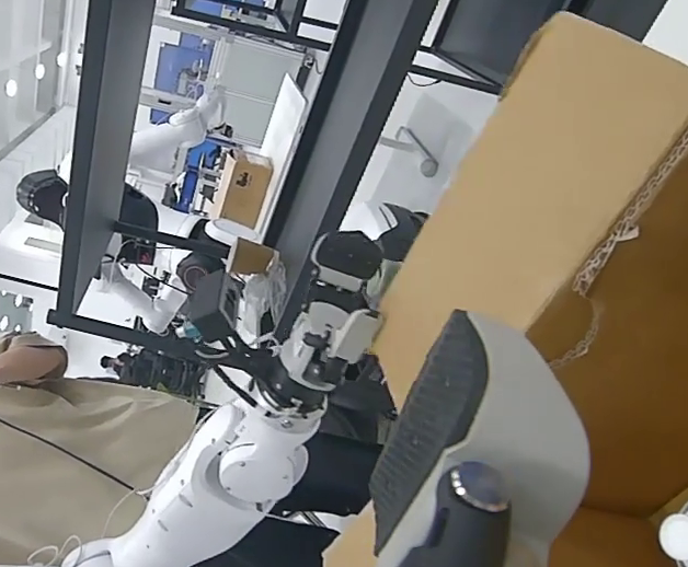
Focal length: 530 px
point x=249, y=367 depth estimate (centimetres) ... 47
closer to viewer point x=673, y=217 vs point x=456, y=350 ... point x=456, y=350
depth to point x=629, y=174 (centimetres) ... 24
